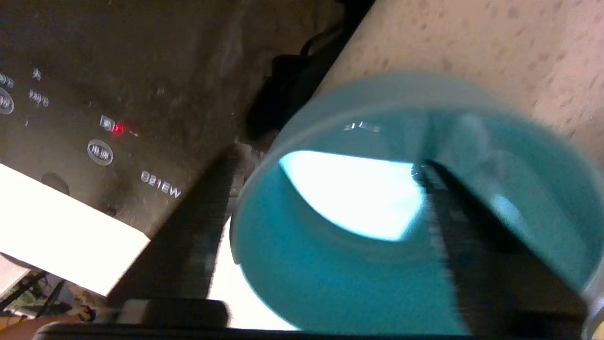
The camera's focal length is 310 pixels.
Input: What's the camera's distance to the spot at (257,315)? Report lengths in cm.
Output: That's 21.8 cm.
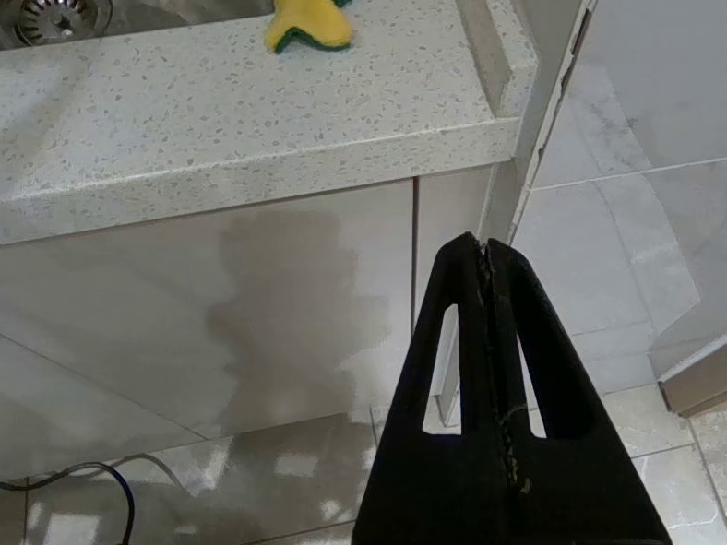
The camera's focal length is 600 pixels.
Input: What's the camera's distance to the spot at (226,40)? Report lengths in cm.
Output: That's 33.9 cm.
